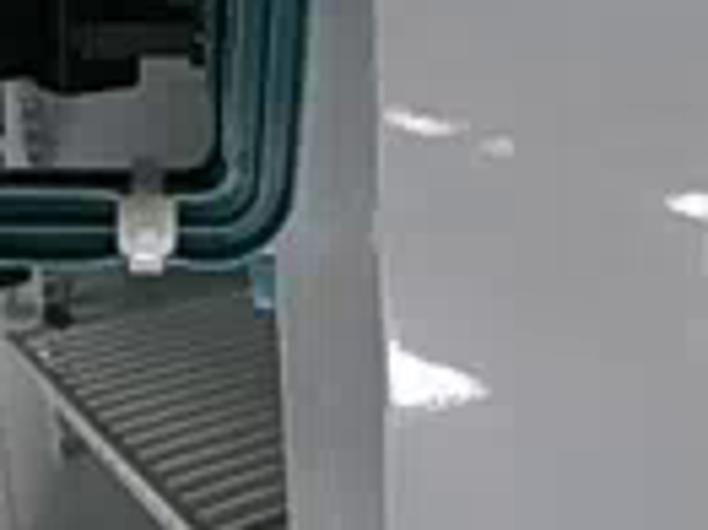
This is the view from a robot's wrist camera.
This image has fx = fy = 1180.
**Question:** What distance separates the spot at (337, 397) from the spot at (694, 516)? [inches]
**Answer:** about 4.8 inches

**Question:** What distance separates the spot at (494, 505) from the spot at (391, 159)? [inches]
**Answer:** about 3.7 inches

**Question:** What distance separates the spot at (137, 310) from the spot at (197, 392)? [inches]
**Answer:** about 5.9 inches

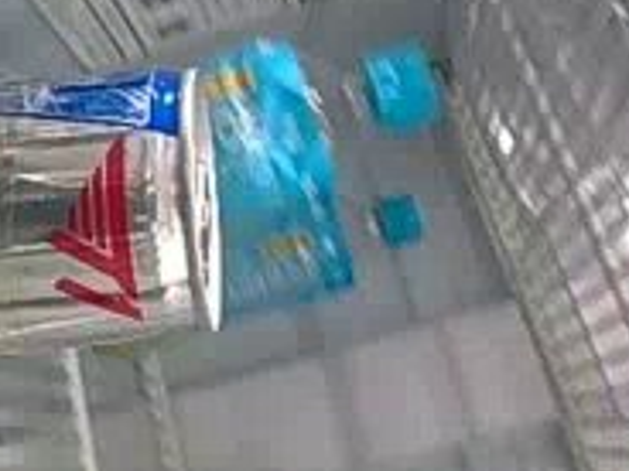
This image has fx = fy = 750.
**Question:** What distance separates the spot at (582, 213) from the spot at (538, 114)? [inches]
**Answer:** about 2.3 inches

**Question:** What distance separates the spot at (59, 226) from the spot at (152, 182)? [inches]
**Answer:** about 0.7 inches

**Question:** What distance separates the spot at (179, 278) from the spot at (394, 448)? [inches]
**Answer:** about 17.4 inches

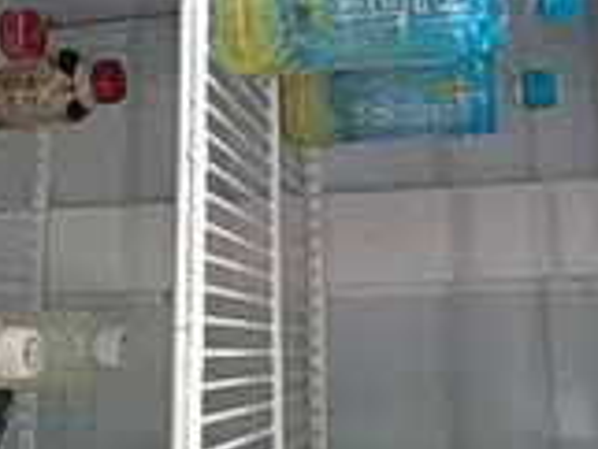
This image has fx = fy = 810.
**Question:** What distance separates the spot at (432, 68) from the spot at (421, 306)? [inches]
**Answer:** about 9.1 inches

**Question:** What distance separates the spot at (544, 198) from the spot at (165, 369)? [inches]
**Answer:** about 14.9 inches

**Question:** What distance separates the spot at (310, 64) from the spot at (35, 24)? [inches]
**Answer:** about 8.4 inches

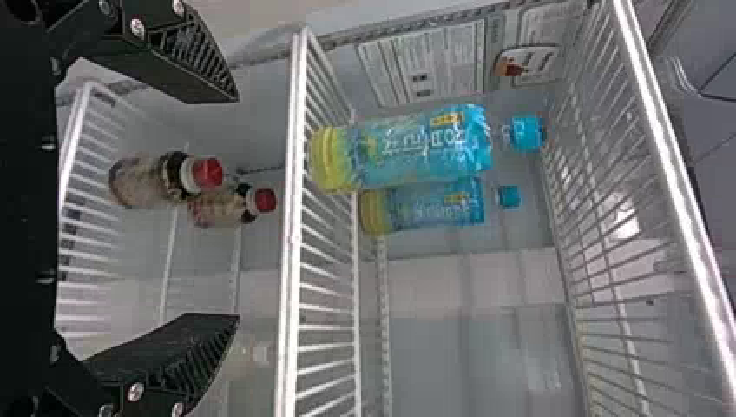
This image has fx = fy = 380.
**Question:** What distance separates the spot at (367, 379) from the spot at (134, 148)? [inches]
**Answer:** about 18.1 inches

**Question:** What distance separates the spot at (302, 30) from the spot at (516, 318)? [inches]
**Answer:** about 19.1 inches

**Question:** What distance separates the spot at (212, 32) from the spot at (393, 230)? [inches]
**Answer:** about 12.3 inches

